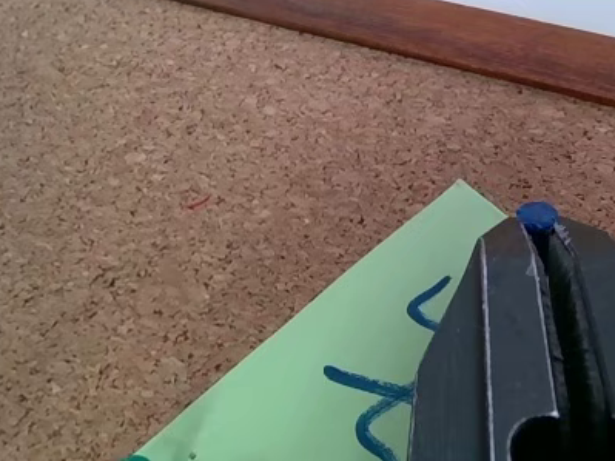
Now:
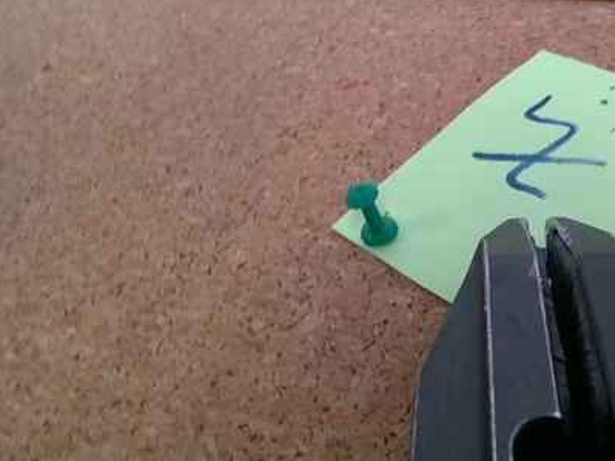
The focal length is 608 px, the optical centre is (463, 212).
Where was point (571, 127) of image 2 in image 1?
hidden
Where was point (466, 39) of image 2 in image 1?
[362, 138]
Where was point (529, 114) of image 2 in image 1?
[413, 309]
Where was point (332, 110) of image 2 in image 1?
[167, 245]
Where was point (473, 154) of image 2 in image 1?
[326, 370]
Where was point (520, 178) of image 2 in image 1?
[374, 427]
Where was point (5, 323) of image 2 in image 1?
out of view
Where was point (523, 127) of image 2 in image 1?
[400, 329]
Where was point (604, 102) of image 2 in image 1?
hidden
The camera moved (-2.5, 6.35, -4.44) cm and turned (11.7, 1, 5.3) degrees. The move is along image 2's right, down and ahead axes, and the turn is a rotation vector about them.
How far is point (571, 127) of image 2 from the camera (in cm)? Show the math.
In image 1: hidden, so can't triangulate
Estimated depth: about 14.5 cm
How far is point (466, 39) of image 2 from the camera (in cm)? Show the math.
In image 1: (362, 138)
Lens distortion: small
Without the rotation = (362, 138) rotated by (-11.7, -1, -5.3) degrees = (351, 273)
Disparity in y = 273 - 39 = 234 px
Pixels from centre = 273 - 212 = 61 px
Depth = (focal length * move down - pixels from centre * move ahead) / disparity = (608 * 6.35 - 61 * (-4.44)) / 234 = (3860.8 - (-270.84)) / 234 = 4131.64 / 234 = 17.7 cm
